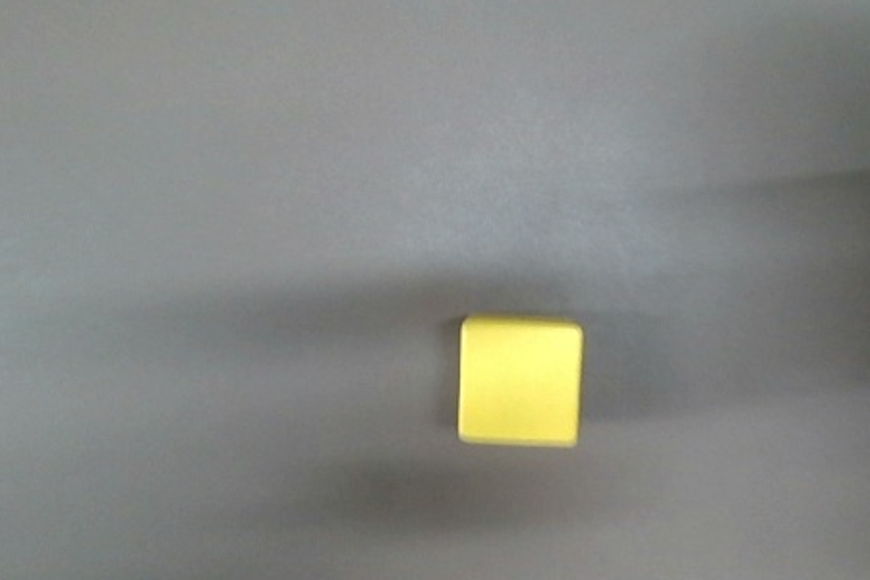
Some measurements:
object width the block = 51 mm
